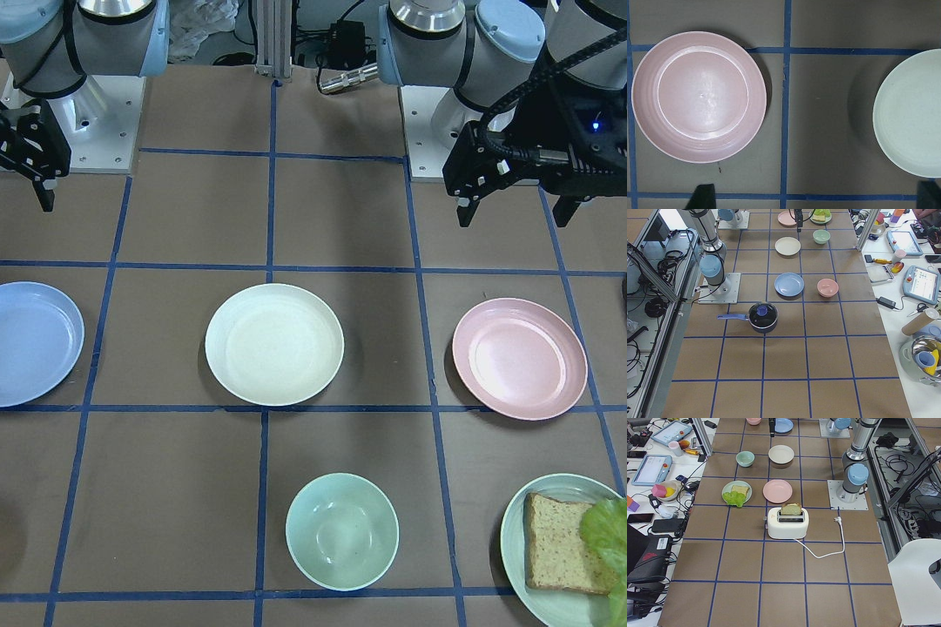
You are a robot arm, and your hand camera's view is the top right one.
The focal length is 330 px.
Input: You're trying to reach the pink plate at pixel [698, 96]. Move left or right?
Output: left
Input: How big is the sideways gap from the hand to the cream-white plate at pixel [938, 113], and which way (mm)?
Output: 220 mm to the right
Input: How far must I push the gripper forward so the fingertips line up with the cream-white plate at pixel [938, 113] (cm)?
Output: 35.5 cm
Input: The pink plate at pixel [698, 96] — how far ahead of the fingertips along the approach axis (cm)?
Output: 35.2 cm
